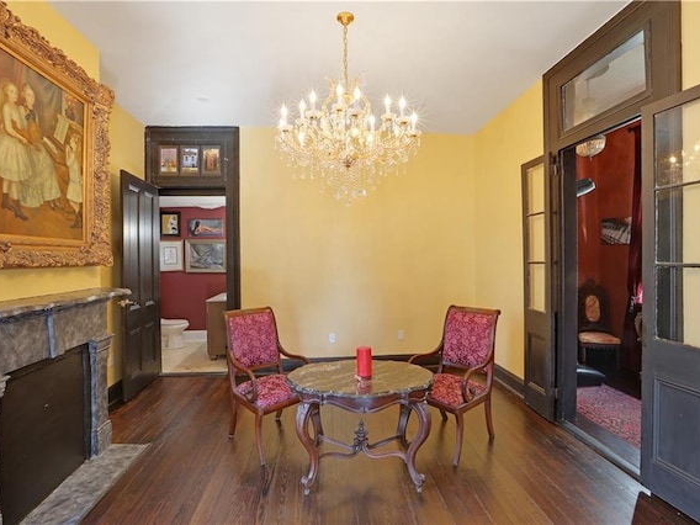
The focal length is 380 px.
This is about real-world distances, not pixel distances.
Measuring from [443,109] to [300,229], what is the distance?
2.18 meters

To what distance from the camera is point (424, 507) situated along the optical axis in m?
2.15

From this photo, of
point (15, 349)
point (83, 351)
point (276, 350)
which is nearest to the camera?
point (15, 349)

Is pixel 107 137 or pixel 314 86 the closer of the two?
pixel 107 137

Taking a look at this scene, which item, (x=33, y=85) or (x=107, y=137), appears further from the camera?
(x=107, y=137)

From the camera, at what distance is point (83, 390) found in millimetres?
2626

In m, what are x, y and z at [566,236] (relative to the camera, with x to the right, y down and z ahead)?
(1.87, -0.23, 3.31)

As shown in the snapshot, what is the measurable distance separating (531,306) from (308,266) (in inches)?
101

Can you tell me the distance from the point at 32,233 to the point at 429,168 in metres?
4.21

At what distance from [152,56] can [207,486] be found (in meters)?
3.21

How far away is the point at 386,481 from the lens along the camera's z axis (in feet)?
7.88

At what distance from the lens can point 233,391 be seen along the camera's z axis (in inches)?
112

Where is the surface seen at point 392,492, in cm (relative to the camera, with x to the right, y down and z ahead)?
(25, 139, 228)

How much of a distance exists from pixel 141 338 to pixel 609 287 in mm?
5541

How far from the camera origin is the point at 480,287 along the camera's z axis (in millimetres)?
4910

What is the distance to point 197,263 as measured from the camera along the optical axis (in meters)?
6.80

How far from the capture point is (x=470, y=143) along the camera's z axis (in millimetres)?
5055

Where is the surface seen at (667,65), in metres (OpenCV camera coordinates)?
(1.87, -1.16, 2.27)

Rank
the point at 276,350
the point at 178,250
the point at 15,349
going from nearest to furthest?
the point at 15,349, the point at 276,350, the point at 178,250

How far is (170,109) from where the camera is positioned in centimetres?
403

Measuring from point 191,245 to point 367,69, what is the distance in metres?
4.88

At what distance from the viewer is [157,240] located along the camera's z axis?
4384 mm
